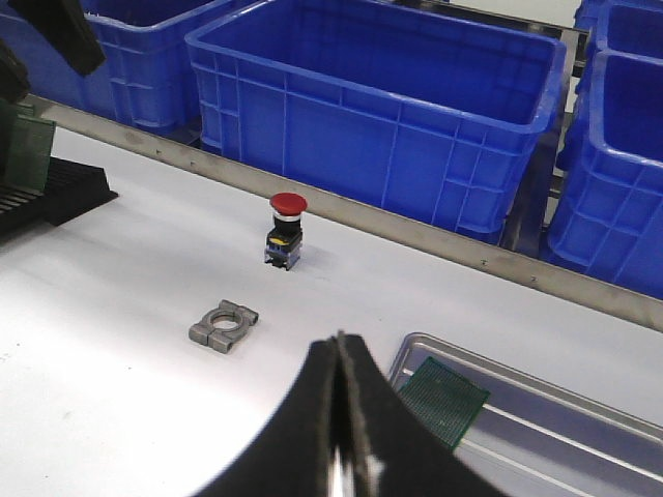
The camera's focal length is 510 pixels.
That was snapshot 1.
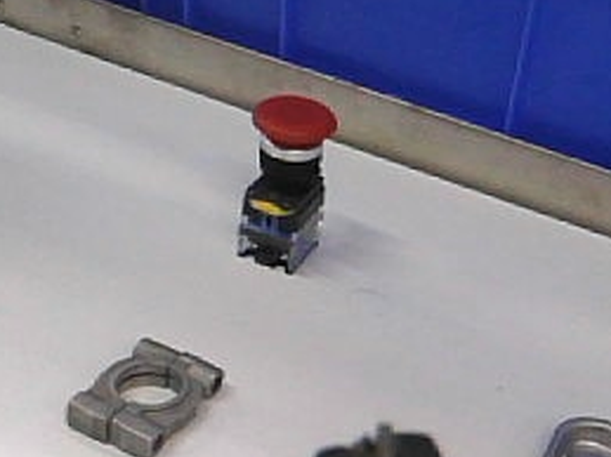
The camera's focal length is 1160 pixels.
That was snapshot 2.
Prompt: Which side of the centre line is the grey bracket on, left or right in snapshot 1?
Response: Left.

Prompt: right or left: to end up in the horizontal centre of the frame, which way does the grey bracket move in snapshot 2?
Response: Right.

